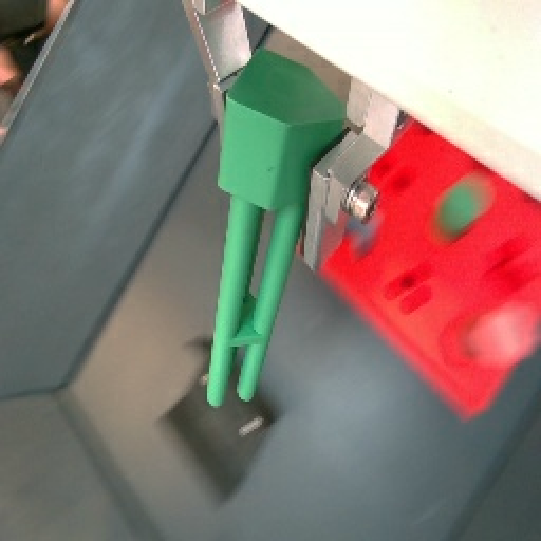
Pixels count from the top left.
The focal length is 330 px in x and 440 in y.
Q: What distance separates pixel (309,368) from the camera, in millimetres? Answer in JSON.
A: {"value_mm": 430}
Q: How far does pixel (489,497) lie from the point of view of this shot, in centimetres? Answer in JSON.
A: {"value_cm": 35}
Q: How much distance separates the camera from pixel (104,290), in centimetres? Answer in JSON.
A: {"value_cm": 51}
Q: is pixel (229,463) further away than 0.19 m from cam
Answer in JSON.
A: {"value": true}
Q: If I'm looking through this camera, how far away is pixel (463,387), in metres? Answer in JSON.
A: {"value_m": 0.34}
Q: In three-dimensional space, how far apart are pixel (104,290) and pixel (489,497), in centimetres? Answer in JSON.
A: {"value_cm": 54}
